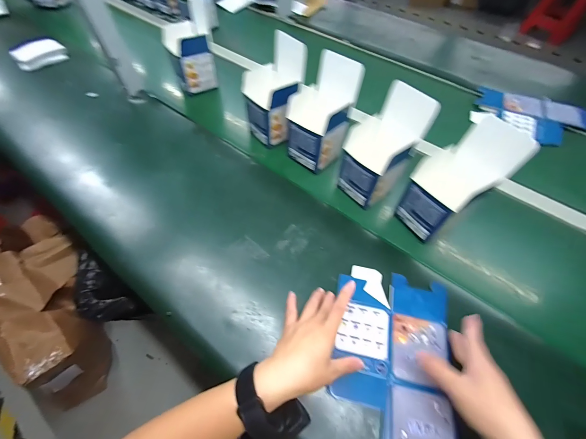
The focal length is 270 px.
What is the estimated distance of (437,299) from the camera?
398 mm

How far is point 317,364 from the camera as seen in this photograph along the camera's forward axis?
28.9cm

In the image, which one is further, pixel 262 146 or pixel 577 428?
pixel 262 146

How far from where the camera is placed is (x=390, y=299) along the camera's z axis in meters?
0.400

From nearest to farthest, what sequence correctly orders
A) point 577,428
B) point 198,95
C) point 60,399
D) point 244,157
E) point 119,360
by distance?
point 577,428, point 244,157, point 198,95, point 60,399, point 119,360

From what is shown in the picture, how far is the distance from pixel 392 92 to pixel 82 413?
1.243 metres

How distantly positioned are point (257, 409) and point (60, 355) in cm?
78.2

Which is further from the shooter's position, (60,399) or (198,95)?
(60,399)

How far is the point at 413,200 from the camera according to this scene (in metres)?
0.433

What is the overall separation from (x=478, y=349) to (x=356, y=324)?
0.144 meters

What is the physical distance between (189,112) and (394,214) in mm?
561

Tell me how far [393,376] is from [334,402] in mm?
83

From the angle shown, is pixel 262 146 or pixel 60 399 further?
pixel 60 399

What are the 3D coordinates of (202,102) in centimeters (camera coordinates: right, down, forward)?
(-23.3, -30.1, 68.5)

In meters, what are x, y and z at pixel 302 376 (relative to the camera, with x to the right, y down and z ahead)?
(0.010, 0.165, 0.279)

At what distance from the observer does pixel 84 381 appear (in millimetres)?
857

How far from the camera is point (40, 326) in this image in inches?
30.72

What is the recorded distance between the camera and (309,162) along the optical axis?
52.3cm

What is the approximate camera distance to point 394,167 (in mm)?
464

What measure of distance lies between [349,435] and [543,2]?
281.4cm

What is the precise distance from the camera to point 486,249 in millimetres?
1028

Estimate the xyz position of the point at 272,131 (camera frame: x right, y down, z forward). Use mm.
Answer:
(-42, -179, 542)

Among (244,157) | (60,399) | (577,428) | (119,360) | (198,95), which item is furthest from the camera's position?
(119,360)
